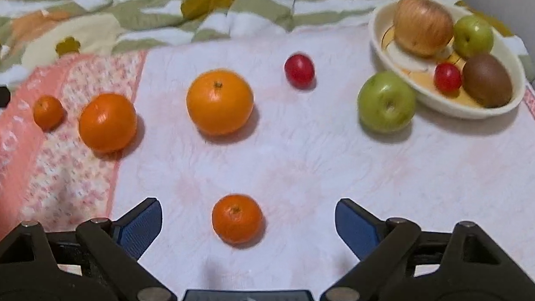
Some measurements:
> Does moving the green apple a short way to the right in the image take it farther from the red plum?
Yes.
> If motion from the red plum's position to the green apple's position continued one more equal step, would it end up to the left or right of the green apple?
Right.
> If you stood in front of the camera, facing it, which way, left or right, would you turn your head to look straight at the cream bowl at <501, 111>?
Left.
